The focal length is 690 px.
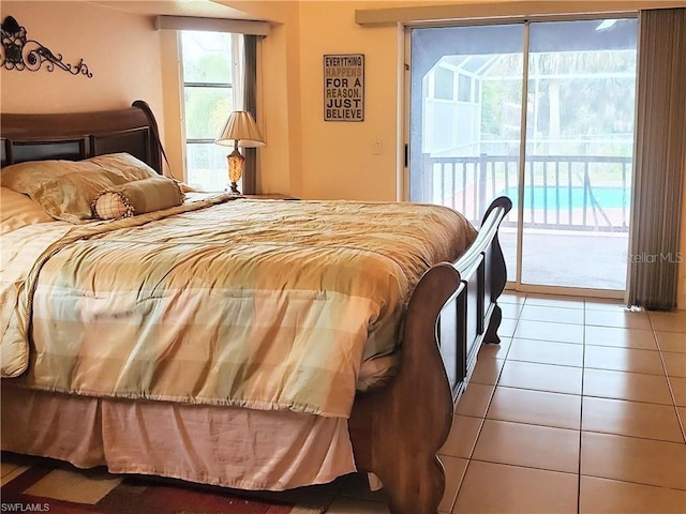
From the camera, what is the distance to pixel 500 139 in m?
5.31

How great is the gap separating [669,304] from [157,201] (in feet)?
11.6

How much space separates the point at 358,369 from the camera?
2182 millimetres

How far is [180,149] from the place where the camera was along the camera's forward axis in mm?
5133

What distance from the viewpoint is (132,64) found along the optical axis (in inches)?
181

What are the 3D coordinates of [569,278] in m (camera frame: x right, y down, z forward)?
(1.75, 0.17, 5.35)

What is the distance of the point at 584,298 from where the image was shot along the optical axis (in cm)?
520

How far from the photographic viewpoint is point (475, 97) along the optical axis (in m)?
5.34

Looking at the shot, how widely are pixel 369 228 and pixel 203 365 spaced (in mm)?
1053

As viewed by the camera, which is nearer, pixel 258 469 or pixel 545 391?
pixel 258 469

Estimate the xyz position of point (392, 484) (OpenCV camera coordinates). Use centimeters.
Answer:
(17, 76, 230)

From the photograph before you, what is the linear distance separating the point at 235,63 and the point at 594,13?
2608 mm

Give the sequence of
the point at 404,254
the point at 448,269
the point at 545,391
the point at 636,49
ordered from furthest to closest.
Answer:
the point at 636,49 > the point at 545,391 > the point at 404,254 > the point at 448,269

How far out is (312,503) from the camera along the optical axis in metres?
2.45

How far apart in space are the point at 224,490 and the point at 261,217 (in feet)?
4.60

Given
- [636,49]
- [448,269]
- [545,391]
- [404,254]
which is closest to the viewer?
[448,269]

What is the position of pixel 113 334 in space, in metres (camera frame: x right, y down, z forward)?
(-0.81, 0.27, 2.46)

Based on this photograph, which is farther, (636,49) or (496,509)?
(636,49)

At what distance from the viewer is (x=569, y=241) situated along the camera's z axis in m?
5.38

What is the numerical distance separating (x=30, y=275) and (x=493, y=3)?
3.73 m

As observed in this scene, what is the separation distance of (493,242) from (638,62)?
1842 mm

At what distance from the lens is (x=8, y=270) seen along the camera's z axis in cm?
264

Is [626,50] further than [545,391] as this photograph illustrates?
Yes
